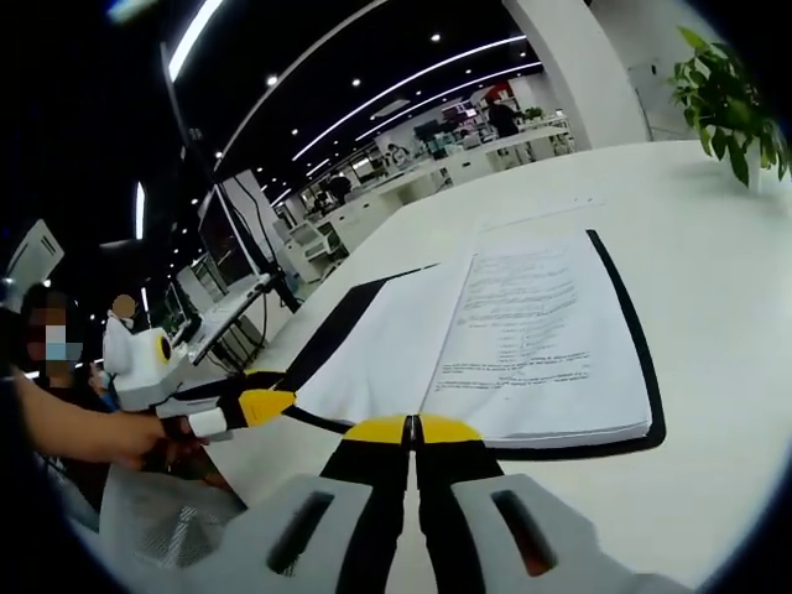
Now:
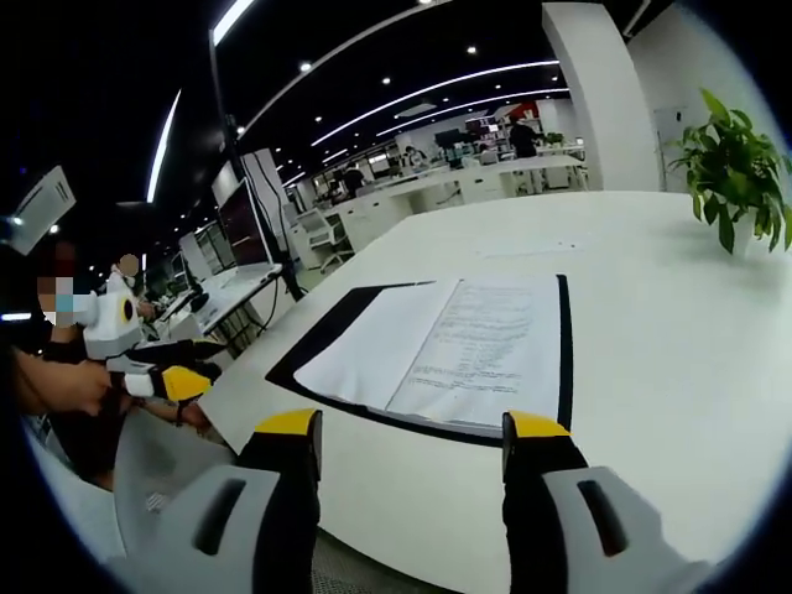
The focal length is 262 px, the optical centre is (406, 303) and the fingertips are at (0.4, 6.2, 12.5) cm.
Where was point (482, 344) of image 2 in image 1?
[523, 322]
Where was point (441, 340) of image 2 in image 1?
[469, 326]
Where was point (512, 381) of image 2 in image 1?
[578, 364]
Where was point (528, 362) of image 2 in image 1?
[590, 335]
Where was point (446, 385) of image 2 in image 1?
[490, 385]
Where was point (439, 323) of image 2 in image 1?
[462, 306]
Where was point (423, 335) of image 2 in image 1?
[445, 325]
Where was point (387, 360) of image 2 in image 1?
[404, 363]
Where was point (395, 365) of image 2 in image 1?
[416, 368]
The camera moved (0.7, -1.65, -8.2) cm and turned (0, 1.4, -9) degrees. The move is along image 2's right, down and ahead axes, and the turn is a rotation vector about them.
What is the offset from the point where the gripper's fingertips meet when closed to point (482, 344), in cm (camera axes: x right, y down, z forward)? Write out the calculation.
Match in image 1: (523, 322)
Lens distortion: too large to triangulate
Depth ≈ 31.8 cm
Right of the camera ≈ 9.5 cm
Down from the camera ≈ 5.1 cm
Offset = (right, down, depth) - fingertips = (9.5, 5.1, 31.8) - (0.4, 6.2, 12.5) = (9.1, -1.1, 19.3) cm
Between the fingers? no
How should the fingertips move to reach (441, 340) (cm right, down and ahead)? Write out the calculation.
Match in image 1: (469, 326)
Lens distortion: small
Corrected for the turn = (469, 326) rotated by (0, -1.4, 9) degrees = (458, 335)
Parallax in x = 458 - 441 = 17 px
Pixels from centre = 458 - 406 = 52 px
Depth = (focal length * move right - pixels from centre * move ahead) / parallax = (262 * 0.7 - 52 * (-8.2)) / 17 = (183.4 - (-426.4)) / 17 = 609.8 / 17 = 35.9 cm
Right of the camera = (x - centre x) * depth / focal length = (441 - 406) * 35.9 / 262 = 4.8 cm
Down from the camera = (y - centre y) * depth / focal length = (340 - 303) * 35.9 / 262 = 5.1 cm
Offset = (right, down, depth) - fingertips = (4.8, 5.1, 35.9) - (0.4, 6.2, 12.5) = (4.4, -1.1, 23.4) cm
Between the fingers? no
